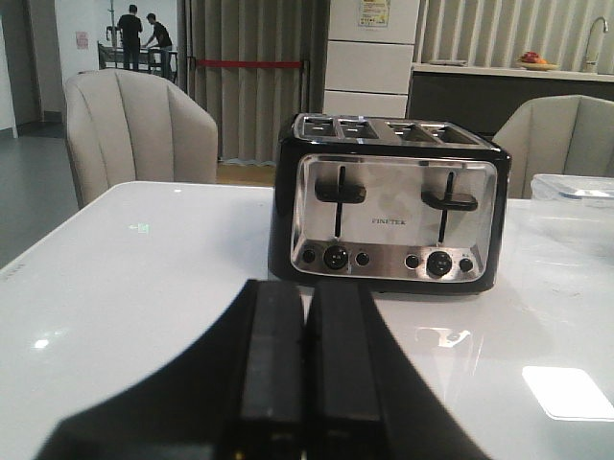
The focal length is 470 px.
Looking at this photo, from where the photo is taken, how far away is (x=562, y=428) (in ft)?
1.182

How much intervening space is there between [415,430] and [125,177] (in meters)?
1.579

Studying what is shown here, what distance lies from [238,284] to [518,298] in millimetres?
329

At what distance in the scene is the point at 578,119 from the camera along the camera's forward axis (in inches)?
64.63

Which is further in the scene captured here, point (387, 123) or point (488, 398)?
point (387, 123)

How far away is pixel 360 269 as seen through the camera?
0.519 metres

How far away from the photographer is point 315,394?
0.076 m

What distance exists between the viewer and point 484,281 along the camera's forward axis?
52.6cm

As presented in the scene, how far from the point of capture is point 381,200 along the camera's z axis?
505 mm

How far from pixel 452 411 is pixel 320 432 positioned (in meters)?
0.343

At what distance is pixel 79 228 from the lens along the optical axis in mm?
676

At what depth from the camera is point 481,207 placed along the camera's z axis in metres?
0.502

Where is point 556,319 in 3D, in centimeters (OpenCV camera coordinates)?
(27.1, 12.1, 51.7)

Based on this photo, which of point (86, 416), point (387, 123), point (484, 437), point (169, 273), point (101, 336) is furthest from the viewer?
point (387, 123)

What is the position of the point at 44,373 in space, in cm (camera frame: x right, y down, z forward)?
(-21.4, 13.4, 38.5)

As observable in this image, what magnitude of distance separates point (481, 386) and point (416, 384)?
365mm

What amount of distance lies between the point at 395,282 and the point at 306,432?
46.3cm

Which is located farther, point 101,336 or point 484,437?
point 101,336

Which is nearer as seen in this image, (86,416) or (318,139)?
(86,416)

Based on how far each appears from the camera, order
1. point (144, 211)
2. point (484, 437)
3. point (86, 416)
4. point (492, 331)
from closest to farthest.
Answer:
point (86, 416) → point (484, 437) → point (492, 331) → point (144, 211)

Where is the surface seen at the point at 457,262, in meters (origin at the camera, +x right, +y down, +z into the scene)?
(0.165, 0.059, 0.520)

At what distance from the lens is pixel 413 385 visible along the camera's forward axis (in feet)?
0.264

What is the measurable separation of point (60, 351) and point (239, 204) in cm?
43.5
